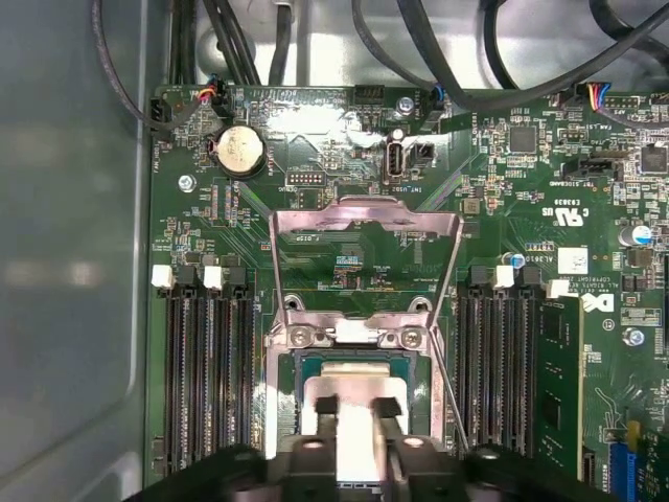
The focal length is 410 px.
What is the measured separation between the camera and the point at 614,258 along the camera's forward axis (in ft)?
0.590

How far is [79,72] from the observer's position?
0.132 m

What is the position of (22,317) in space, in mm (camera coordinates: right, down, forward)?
(-85, 17, 111)

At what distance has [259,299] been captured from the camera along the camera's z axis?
18.0 cm

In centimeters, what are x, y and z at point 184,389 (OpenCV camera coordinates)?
(-6.4, 5.7, 17.7)

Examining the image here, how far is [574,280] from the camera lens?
0.180 meters

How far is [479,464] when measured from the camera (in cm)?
9.9

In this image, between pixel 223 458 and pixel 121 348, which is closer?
pixel 223 458

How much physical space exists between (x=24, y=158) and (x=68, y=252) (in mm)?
32

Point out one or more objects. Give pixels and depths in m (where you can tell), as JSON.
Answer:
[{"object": "load plate", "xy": [366, 212]}, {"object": "green board", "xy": [502, 188], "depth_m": 0.181}, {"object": "cpu", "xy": [355, 374], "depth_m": 0.171}]

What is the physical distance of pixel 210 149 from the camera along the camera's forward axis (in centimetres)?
17.5

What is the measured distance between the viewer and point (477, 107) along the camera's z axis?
16.7 centimetres

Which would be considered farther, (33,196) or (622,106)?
(622,106)

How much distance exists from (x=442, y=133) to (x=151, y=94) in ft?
0.424

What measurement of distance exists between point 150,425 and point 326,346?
0.084 m

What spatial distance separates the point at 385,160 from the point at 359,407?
10.2cm

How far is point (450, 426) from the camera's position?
17.8 centimetres
